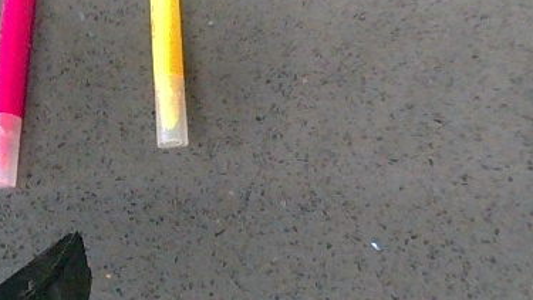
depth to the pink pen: 29.6 cm
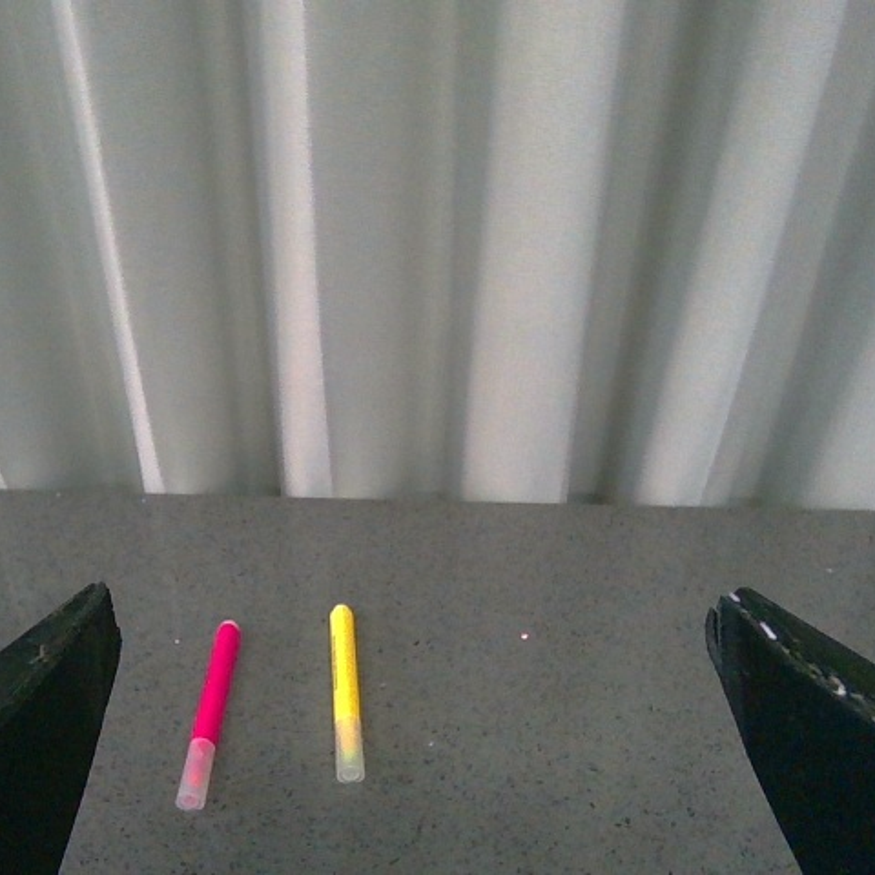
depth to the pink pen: 45.7 cm
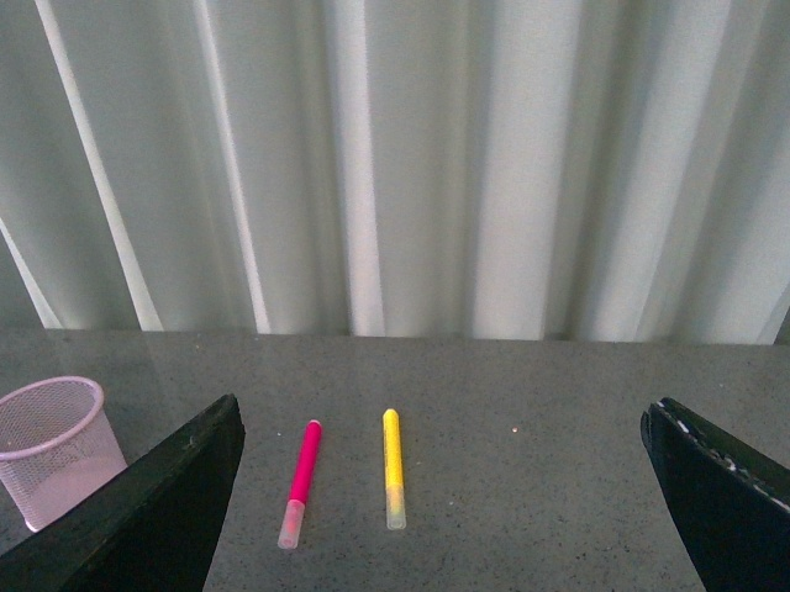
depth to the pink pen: 42.8 cm
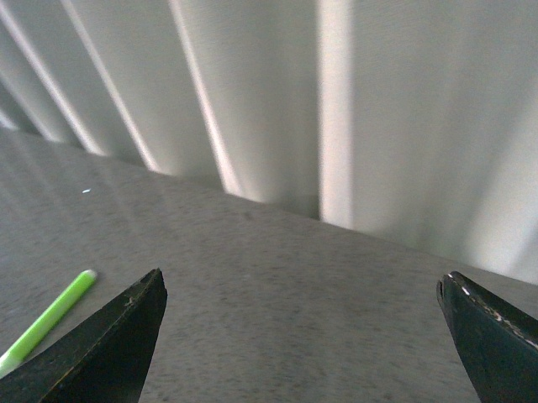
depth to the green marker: 31.1 cm
